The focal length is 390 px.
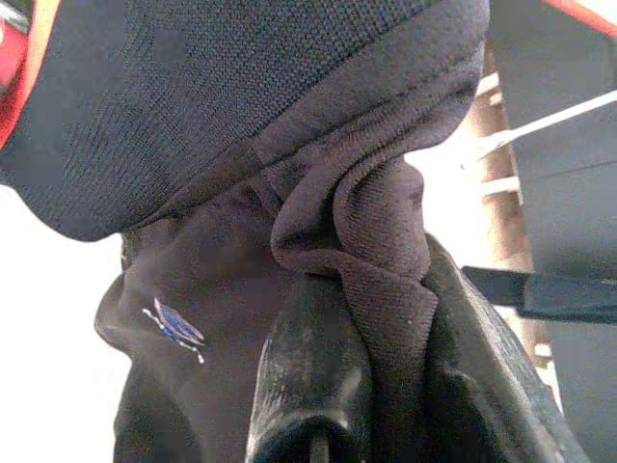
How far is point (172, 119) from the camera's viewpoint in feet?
0.32

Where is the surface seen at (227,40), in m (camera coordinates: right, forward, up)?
(-0.016, 0.076, 0.036)

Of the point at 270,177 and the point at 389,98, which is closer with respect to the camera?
the point at 389,98

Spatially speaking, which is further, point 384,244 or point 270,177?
point 270,177

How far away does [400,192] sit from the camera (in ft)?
0.22

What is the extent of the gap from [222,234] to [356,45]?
72mm

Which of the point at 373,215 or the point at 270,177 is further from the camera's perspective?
the point at 270,177

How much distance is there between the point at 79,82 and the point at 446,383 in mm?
115

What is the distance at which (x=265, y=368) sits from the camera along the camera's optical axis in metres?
0.06

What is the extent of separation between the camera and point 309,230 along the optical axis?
74 mm

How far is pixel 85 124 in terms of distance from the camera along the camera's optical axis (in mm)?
111

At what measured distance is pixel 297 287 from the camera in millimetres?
69

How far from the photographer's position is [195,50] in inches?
3.24

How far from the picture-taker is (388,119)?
6.5 centimetres

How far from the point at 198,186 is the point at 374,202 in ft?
0.19

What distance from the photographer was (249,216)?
10.7 cm

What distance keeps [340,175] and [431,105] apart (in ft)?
0.06

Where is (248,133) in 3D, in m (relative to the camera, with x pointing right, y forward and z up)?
(-0.013, 0.084, 0.020)

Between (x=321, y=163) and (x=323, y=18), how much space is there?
0.02 meters

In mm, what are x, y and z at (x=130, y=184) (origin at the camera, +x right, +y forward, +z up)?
(-52, 114, 12)
